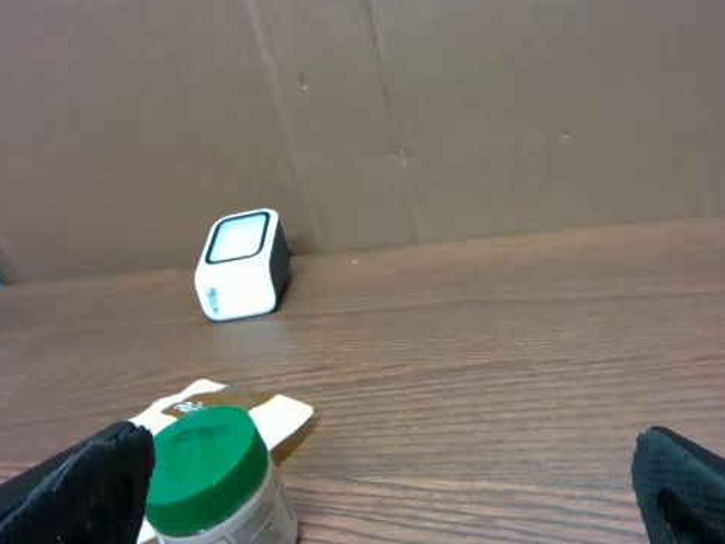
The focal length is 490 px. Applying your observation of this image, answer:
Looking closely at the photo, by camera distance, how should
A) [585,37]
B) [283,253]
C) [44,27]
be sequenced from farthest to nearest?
1. [44,27]
2. [283,253]
3. [585,37]

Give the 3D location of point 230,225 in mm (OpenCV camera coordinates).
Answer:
(-163, -57, 626)

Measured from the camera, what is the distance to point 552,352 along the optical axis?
39.2cm

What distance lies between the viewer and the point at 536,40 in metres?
0.51

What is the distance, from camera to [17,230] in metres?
0.90

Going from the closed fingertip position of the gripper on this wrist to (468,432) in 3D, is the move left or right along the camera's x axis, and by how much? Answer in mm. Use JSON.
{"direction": "right", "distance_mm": 67}

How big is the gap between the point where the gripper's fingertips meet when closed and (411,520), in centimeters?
22.7

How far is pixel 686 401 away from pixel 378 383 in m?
0.23

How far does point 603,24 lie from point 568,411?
0.40 m

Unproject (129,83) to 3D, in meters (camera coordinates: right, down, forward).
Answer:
(-0.313, -0.254, 0.684)

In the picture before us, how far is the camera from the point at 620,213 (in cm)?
56.8

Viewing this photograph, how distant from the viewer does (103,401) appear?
496mm

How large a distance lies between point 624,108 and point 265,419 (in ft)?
1.59

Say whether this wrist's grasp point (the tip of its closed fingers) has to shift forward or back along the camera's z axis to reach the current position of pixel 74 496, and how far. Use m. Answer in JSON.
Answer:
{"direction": "back", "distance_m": 0.020}

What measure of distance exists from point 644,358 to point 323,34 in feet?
1.58

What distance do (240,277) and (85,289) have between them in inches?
15.71

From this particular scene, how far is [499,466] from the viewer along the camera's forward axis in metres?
0.31

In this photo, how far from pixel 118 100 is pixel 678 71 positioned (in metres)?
0.70

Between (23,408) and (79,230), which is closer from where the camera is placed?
(23,408)

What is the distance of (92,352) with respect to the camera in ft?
1.97

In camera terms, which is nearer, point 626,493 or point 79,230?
point 626,493

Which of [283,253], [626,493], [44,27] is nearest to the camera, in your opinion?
[626,493]

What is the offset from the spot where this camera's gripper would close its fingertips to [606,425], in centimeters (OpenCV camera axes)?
(15.5, 6.8, 21.8)

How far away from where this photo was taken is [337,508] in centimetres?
31.2

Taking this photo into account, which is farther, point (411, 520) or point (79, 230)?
point (79, 230)

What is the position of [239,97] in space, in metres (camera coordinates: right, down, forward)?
(-0.157, -0.225, 0.645)

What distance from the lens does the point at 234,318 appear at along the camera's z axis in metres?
0.58
